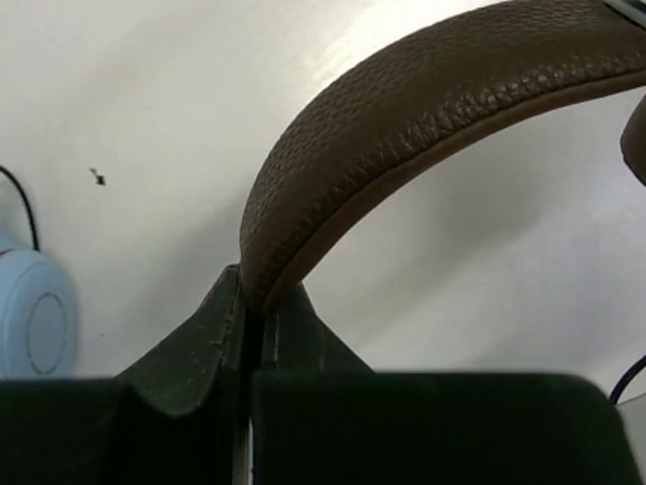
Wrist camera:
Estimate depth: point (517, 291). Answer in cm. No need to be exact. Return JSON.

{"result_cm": 29}

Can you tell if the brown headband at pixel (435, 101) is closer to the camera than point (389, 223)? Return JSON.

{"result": true}

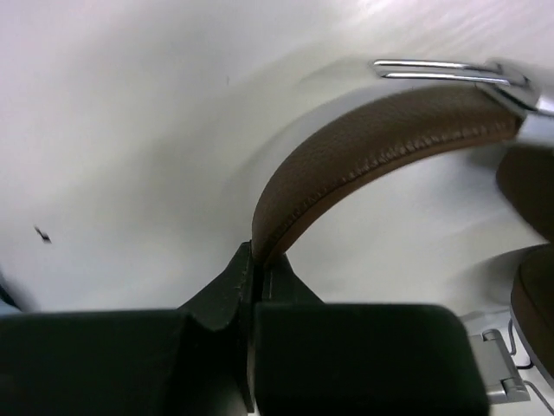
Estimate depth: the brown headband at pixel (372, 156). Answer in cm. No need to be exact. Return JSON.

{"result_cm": 9}

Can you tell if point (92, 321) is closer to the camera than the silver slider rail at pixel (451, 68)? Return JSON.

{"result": true}

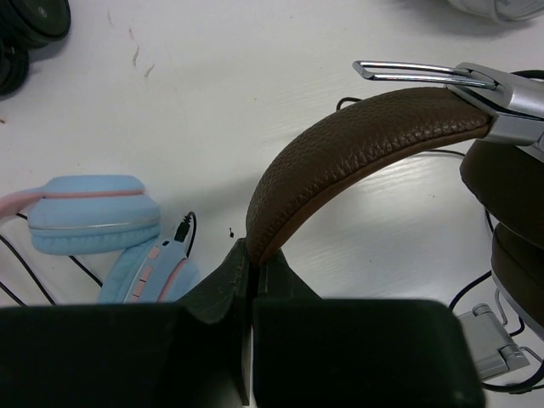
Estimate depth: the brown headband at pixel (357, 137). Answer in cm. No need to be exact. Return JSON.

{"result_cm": 9}

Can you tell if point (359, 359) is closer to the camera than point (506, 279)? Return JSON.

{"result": true}

